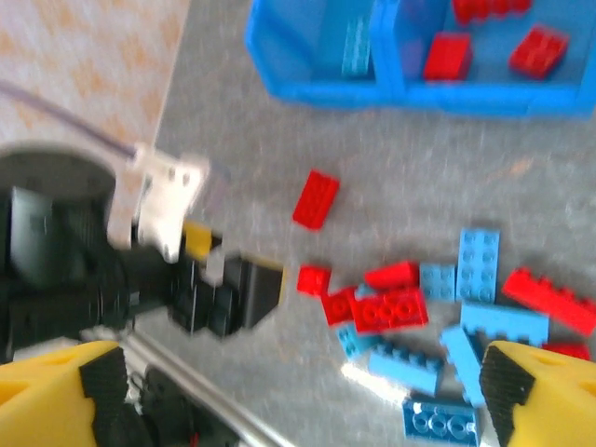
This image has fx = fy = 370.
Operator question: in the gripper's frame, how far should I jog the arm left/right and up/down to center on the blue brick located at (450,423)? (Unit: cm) In the gripper's frame, pointing the fingers straight at the blue brick located at (450,423) calls for a shift of 13.0cm to the right and 22.7cm down.
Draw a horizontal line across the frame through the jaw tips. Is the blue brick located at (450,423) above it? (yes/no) No.
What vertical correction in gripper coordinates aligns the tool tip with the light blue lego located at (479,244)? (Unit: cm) The TCP, moving up or down in the gripper's own frame to center on the light blue lego located at (479,244), needs to go 8.7cm down.
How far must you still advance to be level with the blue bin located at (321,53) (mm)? That'd be 424mm.
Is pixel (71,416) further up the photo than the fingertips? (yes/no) No.
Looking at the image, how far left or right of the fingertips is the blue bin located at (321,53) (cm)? 2.4cm to the right to line up with the blue bin located at (321,53).
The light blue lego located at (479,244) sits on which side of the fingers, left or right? Right for the light blue lego located at (479,244).
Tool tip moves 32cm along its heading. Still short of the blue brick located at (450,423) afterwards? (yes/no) No.
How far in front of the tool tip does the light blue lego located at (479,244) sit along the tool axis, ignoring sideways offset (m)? About 0.211m, forward only.
